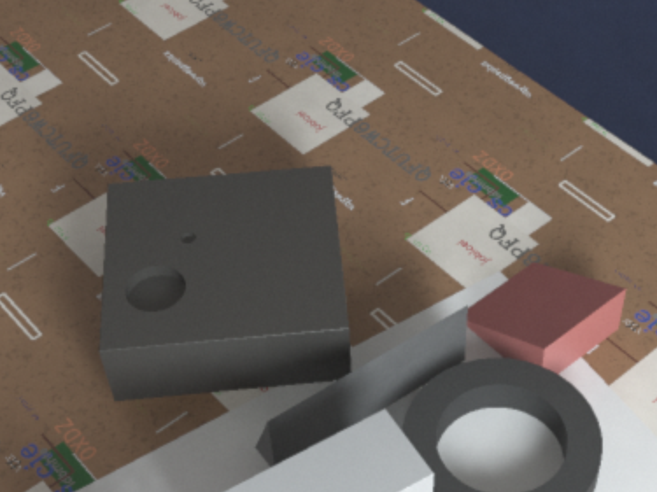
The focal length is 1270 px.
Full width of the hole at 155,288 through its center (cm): 4
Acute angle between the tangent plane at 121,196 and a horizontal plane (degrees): 0
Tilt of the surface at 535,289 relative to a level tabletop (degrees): 28
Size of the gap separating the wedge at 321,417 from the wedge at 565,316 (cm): 2
